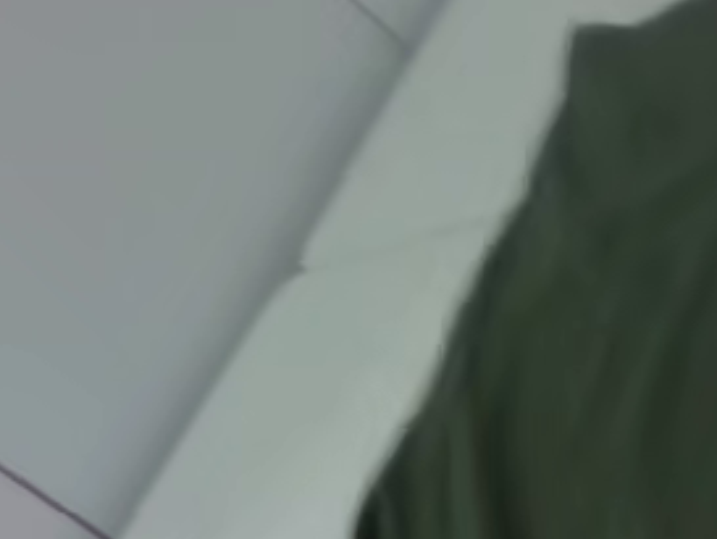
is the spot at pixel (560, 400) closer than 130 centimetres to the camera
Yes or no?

yes

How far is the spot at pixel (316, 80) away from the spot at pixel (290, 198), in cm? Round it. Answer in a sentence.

My estimate is 8 centimetres.

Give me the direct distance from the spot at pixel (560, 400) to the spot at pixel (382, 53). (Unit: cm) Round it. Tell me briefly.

Roughly 52 centimetres in a straight line.

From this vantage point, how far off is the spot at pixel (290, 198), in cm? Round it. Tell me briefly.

About 105 centimetres from the camera.

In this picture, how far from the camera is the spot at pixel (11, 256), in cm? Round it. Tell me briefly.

Estimated at 96 centimetres.

